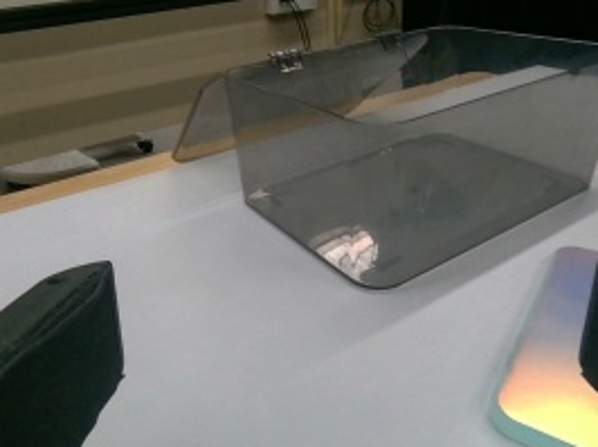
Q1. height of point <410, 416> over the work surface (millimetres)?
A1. 0

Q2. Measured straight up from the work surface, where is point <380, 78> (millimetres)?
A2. 66

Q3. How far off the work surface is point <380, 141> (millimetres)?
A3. 91

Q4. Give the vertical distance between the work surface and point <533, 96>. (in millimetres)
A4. 90

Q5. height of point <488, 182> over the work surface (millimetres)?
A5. 46

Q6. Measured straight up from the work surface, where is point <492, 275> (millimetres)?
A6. 0

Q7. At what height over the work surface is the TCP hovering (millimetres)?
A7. 104

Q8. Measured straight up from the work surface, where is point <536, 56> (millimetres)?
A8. 86

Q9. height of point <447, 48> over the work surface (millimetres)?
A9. 82

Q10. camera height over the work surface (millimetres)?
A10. 172

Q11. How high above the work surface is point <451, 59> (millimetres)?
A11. 73

